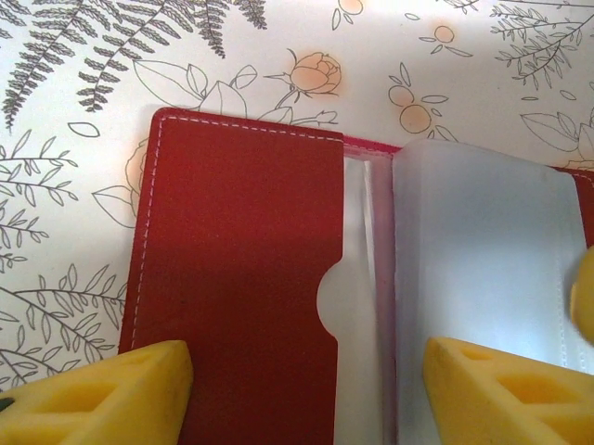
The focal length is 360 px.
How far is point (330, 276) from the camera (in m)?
0.11
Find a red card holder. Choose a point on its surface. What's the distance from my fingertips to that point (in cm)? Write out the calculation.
Where the fingertips would meet: pixel (307, 355), depth ≈ 9.4 cm
Red card holder: pixel (239, 243), depth ≈ 10.1 cm
Forward = object depth − fingertip depth = 10.1 − 9.4 = 0.7 cm
Right of the fingertips ≈ -1.9 cm
Down from the fingertips ≈ -2.9 cm
Distance = √(forward² + right² + down²) = √(0.7² + (-1.9)² + (-2.9)²) = 3.5 cm
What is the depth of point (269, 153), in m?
0.11
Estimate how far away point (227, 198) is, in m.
0.10
